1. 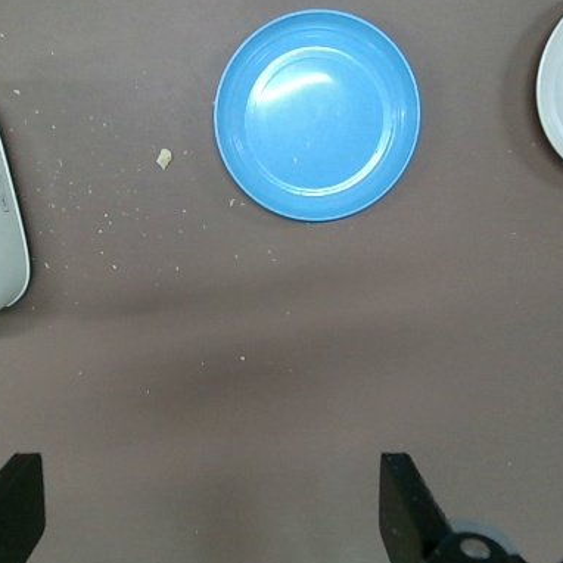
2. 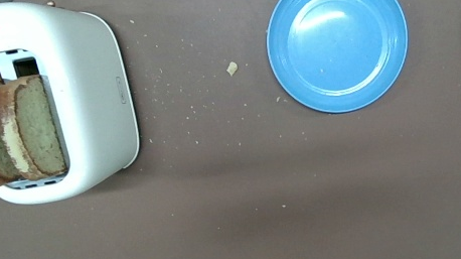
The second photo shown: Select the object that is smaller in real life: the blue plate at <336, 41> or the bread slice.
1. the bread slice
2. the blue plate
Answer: 1. the bread slice
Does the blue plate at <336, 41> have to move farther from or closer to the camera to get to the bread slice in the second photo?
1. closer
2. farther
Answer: 1. closer
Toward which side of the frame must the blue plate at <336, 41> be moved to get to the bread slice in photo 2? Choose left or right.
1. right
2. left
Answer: 2. left
